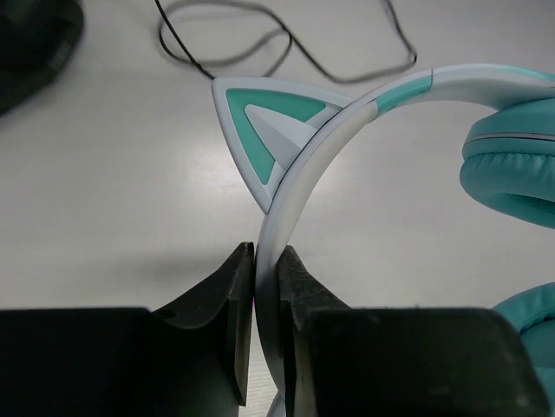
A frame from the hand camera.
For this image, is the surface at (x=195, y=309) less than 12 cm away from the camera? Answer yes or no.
Yes.
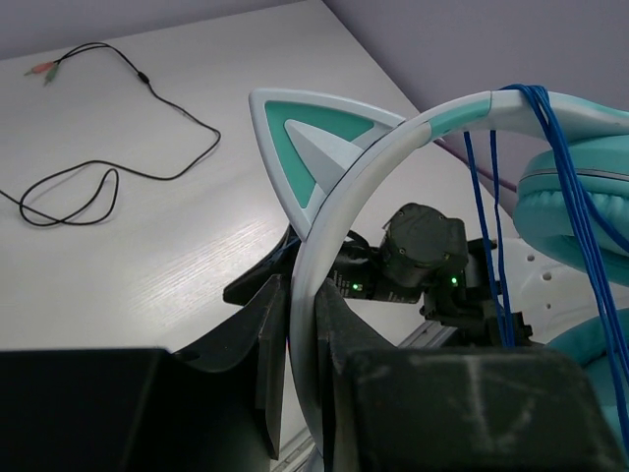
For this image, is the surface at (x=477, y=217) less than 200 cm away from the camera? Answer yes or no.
Yes.
